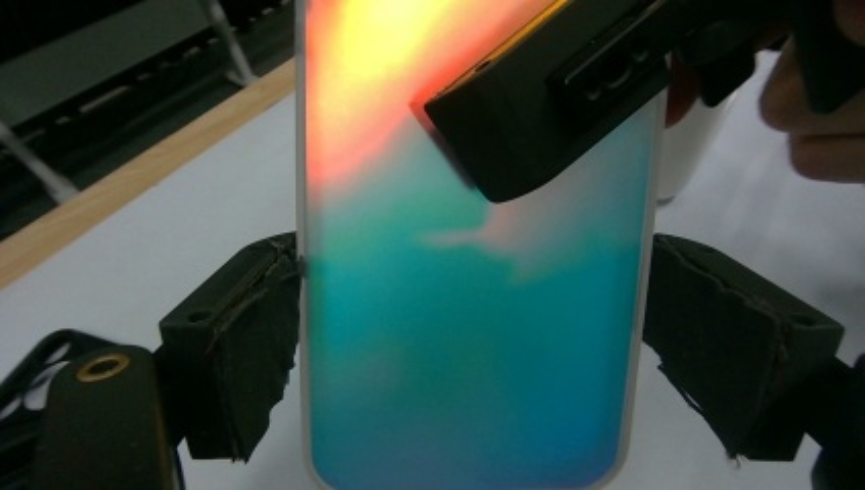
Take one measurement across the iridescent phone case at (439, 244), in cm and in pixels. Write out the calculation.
Real size ≈ 6.7 cm
Opposite edges: (302, 244), (647, 244)
Size in the image = 647 - 302 = 345 px
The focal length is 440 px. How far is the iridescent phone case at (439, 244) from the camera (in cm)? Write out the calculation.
Distance = focal length * real size / size in the image = 440 * 6.7 / 345 = 8.5 cm
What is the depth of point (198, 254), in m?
0.323
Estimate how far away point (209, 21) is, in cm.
157.9
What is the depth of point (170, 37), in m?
1.512
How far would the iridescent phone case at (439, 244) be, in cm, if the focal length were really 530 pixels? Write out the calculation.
Distance = focal length * real size / size in the image = 530 * 6.7 / 345 = 10.3 cm
